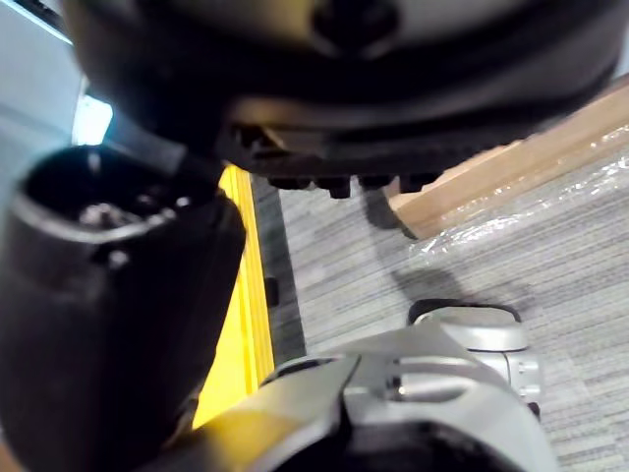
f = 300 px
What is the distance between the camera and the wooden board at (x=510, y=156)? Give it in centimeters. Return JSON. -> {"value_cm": 49.5}
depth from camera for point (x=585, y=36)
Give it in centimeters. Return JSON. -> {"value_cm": 5.6}
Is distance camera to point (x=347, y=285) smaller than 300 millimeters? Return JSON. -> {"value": false}
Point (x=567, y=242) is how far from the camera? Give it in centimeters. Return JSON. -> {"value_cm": 52.3}
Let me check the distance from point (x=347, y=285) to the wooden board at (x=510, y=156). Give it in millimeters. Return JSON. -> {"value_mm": 397}
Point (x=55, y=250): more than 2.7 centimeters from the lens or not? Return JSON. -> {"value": true}
